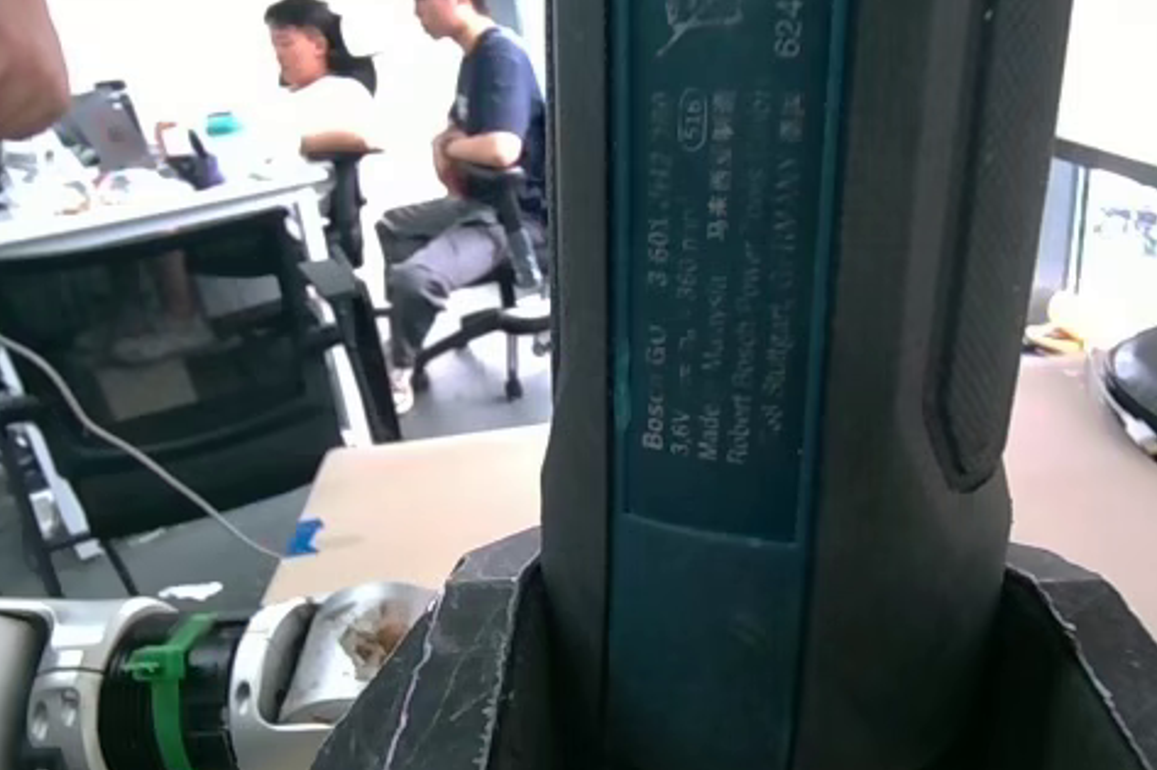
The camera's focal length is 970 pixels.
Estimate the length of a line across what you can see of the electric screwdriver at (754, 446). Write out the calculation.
Physical size ~ 3.2 cm
Edges: (550, 444), (1000, 449)
Size in the image = sqrt((1000 - 550)**2 + (449 - 444)**2) = 450 px
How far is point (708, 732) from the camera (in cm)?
7.2
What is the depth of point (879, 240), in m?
0.06
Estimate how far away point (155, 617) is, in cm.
33.3
